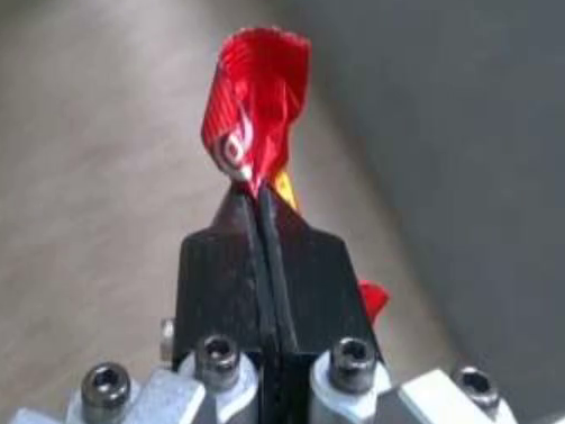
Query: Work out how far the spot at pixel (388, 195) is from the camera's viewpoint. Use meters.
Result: That's 0.316 meters.
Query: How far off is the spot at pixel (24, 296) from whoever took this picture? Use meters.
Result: Maybe 0.182 meters.
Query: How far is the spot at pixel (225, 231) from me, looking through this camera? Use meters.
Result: Depth: 0.120 meters.
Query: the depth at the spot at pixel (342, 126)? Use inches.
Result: Approximately 12.4 inches.
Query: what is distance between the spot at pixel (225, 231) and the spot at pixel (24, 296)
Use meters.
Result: ~0.102 meters
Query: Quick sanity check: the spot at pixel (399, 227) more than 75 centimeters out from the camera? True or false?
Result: False.
